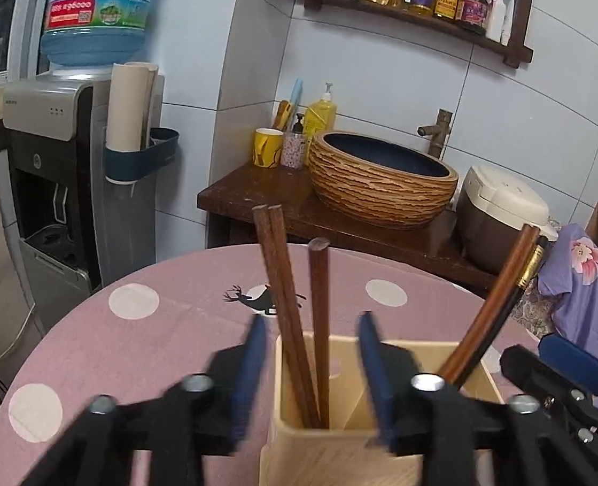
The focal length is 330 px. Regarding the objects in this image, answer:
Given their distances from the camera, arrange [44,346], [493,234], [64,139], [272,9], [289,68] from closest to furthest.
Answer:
[44,346]
[64,139]
[493,234]
[272,9]
[289,68]

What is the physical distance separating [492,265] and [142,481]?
2.299 ft

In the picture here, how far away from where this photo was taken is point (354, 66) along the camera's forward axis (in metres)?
0.912

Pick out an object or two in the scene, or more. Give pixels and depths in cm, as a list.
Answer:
- holder [338, 462]: 15.6 cm

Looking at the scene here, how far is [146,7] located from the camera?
0.525 m

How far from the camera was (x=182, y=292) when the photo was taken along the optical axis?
1.392 ft

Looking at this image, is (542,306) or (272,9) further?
(272,9)

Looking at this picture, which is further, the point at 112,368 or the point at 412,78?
the point at 412,78

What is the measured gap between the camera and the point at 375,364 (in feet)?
0.284

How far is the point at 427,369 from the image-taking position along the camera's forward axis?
8.29 inches

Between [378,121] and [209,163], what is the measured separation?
557 millimetres

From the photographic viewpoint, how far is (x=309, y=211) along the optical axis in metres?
0.731

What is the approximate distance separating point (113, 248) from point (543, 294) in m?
1.004

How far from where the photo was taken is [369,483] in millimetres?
189

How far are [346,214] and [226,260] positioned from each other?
12.91 inches

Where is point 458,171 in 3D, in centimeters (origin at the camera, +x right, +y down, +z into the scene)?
(52.7, -23.7, 97.9)

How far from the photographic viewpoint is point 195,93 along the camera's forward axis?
67.4 centimetres

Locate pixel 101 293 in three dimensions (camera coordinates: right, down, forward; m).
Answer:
(-0.267, 0.068, 0.383)
